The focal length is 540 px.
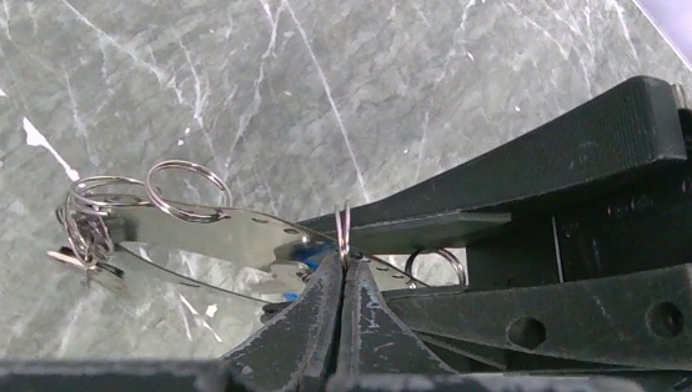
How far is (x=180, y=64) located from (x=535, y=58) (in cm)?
34.4

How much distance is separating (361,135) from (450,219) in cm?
29.8

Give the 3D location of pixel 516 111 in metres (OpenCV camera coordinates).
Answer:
(0.164, -0.081, 0.511)

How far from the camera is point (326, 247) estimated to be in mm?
165

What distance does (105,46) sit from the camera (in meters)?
0.397

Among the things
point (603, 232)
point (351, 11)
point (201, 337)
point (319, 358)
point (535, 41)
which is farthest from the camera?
point (535, 41)

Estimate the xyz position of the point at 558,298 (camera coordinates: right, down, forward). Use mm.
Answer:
(53, 25, 130)

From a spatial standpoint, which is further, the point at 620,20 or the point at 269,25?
the point at 620,20

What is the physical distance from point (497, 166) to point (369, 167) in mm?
293

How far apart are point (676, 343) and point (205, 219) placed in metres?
0.126

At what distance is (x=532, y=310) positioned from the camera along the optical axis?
13.4cm

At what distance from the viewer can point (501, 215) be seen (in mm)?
156

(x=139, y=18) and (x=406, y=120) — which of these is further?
(x=406, y=120)

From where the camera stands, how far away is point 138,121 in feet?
1.274

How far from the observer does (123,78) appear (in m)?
0.394

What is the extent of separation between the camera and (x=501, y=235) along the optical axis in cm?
18.0

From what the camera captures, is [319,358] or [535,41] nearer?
[319,358]

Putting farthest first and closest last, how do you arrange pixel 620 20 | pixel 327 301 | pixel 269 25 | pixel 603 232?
1. pixel 620 20
2. pixel 269 25
3. pixel 603 232
4. pixel 327 301

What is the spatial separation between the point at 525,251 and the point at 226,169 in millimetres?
273

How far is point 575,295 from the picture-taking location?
0.128 meters

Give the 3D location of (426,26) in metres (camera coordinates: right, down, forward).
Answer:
(0.076, -0.158, 0.504)

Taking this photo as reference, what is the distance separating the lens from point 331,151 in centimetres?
43.2

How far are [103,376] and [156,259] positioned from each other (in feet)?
1.145
